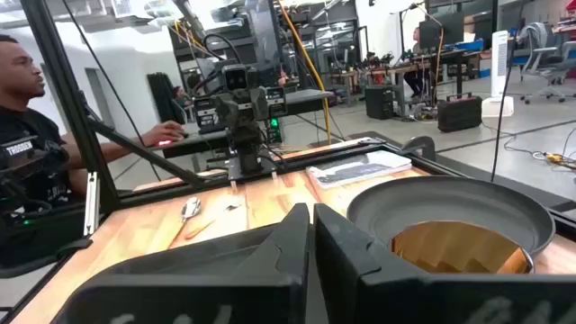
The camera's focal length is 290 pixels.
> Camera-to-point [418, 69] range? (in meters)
4.80
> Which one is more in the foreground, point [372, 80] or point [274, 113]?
point [274, 113]
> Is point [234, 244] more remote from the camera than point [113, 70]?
nope
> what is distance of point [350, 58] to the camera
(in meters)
5.61
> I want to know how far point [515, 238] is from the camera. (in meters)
0.38
